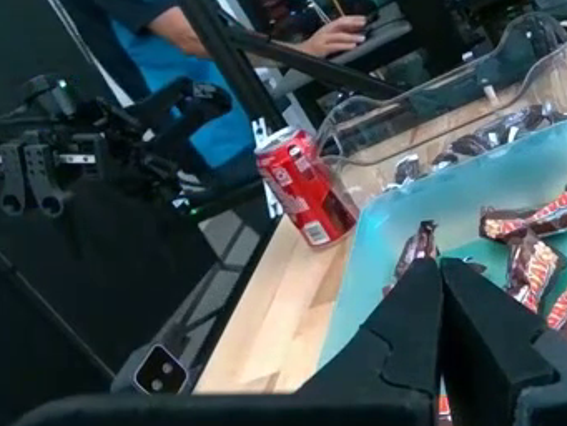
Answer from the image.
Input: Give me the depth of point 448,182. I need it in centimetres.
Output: The depth is 42.9 cm.
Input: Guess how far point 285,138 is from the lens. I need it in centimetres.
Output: Roughly 55.1 cm.
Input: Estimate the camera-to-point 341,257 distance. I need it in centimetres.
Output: Close to 54.3 cm.
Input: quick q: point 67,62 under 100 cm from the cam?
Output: nope
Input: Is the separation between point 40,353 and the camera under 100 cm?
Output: nope
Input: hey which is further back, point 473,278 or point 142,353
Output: Point 142,353 is further away.
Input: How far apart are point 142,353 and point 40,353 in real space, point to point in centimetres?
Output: approx 207.8 cm
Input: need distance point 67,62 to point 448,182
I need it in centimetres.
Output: 251.6 cm
